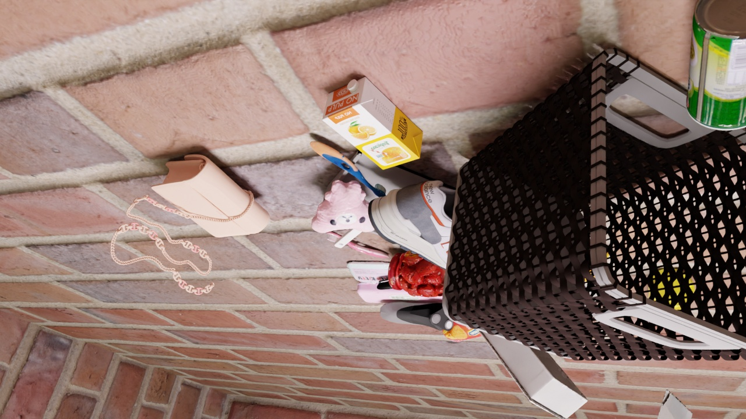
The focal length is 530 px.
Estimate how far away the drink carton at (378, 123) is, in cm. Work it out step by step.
Edges: (335, 90), (411, 161)
Physical span ≈ 12.5 cm
Apparent span = sqrt((411 - 335)^2 + (161 - 90)^2) = 104 px
Distance from the camera = focal length * physical span / apparent span = 530 * 12.5 / 104 = 63.7 cm
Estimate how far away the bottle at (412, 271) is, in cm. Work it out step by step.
Edges: (387, 274), (444, 274)
Physical span ≈ 10.2 cm
Apparent span = 444 - 387 = 57 px
Distance from the camera = focal length * physical span / apparent span = 530 * 10.2 / 57 = 94.8 cm
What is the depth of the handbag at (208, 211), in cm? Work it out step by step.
Edges: (209, 159), (118, 264)
Physical span ≈ 21.5 cm
Apparent span = sqrt((209 - 118)^2 + (264 - 159)^2) = 139 px
Distance from the camera = focal length * physical span / apparent span = 530 * 21.5 / 139 = 82.0 cm
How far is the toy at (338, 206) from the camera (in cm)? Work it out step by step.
Edges: (311, 226), (373, 226)
Physical span ≈ 9.0 cm
Apparent span = 373 - 311 = 62 px
Distance from the camera = focal length * physical span / apparent span = 530 * 9.0 / 62 = 76.9 cm
